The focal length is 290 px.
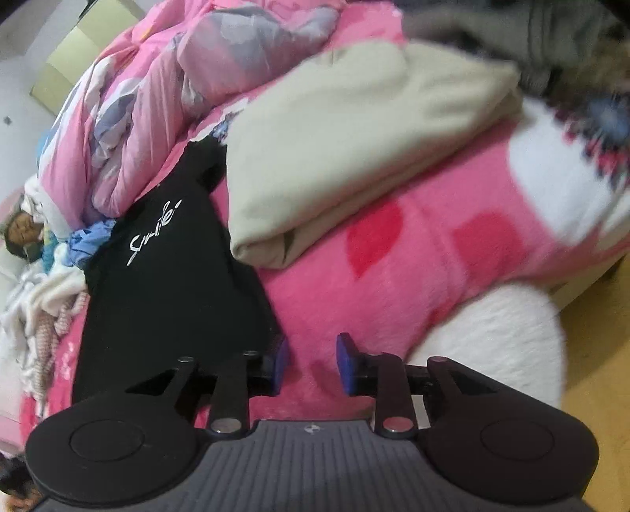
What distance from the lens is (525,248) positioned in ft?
0.451

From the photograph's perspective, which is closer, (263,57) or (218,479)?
(218,479)

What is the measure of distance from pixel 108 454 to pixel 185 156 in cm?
59.7

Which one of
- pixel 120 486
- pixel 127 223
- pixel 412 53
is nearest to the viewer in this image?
pixel 120 486

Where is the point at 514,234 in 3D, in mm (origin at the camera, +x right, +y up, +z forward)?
(116, 21, 140)

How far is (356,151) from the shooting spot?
178mm

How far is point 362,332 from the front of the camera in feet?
0.553

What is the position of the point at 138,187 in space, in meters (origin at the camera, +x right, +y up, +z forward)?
(-0.481, 0.230, 0.684)

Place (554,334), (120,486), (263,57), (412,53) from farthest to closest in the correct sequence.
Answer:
(263,57), (412,53), (554,334), (120,486)

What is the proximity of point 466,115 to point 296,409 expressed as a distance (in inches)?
8.90

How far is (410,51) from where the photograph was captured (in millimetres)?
191

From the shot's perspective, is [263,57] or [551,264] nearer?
[551,264]

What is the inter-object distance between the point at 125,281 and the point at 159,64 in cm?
57.1

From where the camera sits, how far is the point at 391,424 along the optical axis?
5.6cm

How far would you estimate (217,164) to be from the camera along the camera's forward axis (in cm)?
40.7

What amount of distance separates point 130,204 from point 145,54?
0.486 metres

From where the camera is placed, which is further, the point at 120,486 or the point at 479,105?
the point at 479,105

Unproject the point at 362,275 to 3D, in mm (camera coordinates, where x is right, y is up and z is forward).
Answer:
(30, -3, 176)

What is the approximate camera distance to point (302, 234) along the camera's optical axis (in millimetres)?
205

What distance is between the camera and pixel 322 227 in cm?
20.2

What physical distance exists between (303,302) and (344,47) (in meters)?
0.315

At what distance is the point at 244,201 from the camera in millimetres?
200

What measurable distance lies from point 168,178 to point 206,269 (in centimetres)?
37.7
